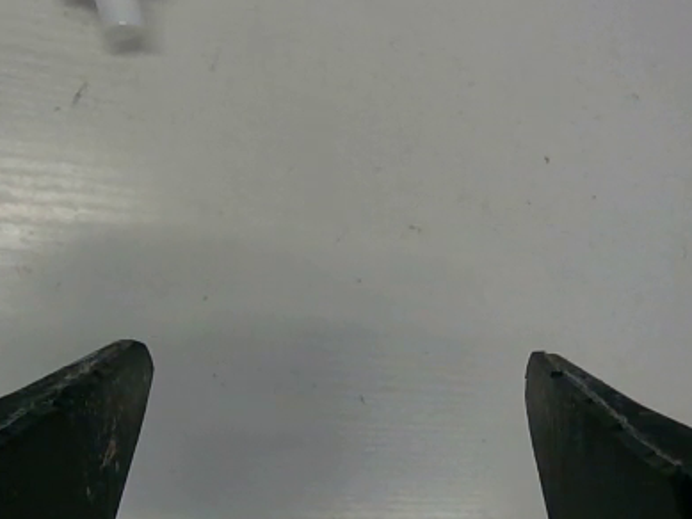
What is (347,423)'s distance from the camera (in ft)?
0.969

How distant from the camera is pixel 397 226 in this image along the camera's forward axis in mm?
303

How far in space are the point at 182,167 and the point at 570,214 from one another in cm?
18.3

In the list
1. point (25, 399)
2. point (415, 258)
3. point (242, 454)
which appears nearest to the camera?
point (25, 399)

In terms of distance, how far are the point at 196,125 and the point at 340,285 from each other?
86 mm

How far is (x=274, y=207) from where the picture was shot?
28.3 centimetres

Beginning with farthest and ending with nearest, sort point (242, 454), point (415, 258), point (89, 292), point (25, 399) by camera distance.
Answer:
point (415, 258)
point (242, 454)
point (89, 292)
point (25, 399)

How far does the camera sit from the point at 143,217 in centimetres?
26.5

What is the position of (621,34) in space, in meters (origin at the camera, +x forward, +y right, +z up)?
(0.346, 0.137, 0.111)

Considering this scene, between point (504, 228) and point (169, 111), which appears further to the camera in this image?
point (504, 228)

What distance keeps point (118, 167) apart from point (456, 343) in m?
0.161

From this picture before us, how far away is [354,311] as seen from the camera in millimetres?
296

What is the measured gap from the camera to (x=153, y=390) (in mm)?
266

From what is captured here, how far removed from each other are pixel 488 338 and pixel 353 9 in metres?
0.156

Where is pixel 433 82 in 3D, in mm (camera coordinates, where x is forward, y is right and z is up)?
(308, 38, 77)

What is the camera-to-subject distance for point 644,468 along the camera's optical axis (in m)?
0.085

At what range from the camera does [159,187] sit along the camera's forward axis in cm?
26.7

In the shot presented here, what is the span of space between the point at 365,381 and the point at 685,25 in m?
0.250

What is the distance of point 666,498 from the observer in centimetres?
7.9

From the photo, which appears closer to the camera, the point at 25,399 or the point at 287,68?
the point at 25,399

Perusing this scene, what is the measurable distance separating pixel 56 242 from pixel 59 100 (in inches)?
2.01

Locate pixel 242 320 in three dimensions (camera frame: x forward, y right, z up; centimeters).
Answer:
(27.9, -4.1, -2.5)

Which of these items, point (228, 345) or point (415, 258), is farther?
point (415, 258)
